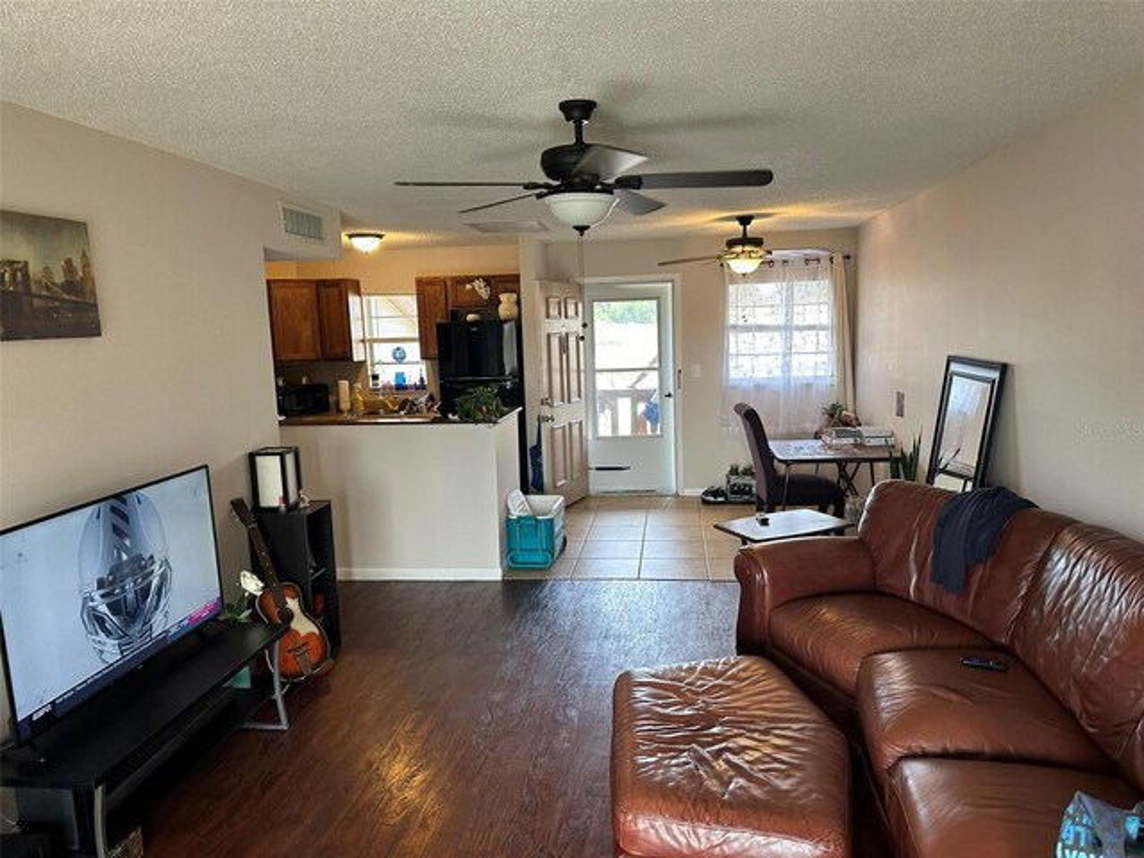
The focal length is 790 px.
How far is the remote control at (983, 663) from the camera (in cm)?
252.9
